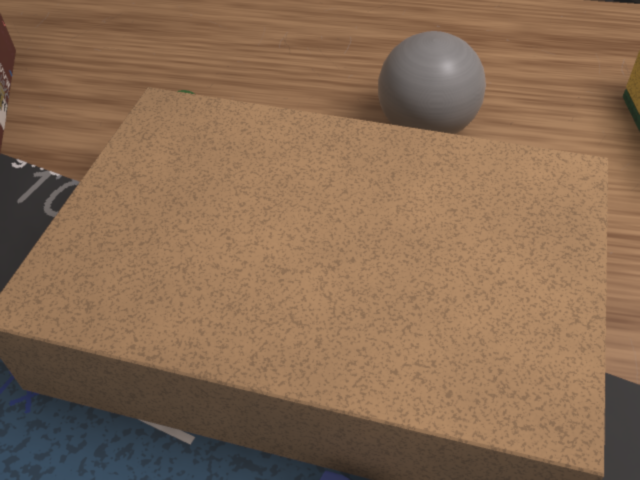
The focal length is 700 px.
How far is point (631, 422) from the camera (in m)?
0.272
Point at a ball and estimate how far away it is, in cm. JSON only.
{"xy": [432, 83], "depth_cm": 34.3}
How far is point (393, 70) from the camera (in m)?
0.353
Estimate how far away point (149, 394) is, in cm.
25.7
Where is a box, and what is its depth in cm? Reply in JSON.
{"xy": [328, 292], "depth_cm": 25.7}
